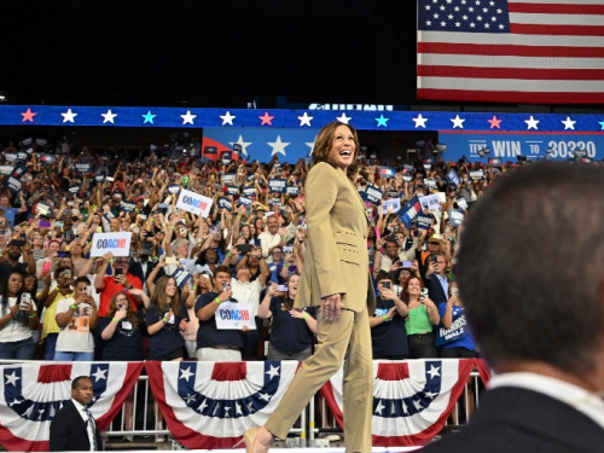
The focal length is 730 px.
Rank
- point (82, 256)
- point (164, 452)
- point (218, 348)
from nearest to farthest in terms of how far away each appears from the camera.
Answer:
point (164, 452), point (218, 348), point (82, 256)

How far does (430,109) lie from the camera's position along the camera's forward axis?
21.6m

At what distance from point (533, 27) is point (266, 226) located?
10178 mm

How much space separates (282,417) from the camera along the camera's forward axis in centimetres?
324

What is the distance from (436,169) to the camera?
1524 cm

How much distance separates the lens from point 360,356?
3384mm

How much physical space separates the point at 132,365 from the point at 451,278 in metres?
3.72

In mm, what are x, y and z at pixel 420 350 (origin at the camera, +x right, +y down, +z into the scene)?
(1169, 1223, 7158)

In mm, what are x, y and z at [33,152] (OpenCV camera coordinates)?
(-5384, -1481, 15185)

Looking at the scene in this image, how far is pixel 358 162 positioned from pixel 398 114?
284cm

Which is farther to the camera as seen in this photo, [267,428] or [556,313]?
[267,428]

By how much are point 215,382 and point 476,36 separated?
41.7 ft

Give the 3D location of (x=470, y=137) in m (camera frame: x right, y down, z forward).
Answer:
(4.03, -2.14, 17.34)

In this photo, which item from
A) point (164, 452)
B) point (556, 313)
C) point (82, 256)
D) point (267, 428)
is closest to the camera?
point (556, 313)

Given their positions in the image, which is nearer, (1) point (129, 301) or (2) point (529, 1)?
(1) point (129, 301)

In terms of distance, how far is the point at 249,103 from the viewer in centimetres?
2070

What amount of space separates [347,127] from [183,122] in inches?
533

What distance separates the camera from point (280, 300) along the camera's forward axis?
7369mm

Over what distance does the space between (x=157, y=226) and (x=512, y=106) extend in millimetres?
13108

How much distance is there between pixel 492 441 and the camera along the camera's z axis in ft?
2.16

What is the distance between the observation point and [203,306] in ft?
23.6

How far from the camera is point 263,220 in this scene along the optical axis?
1019 cm
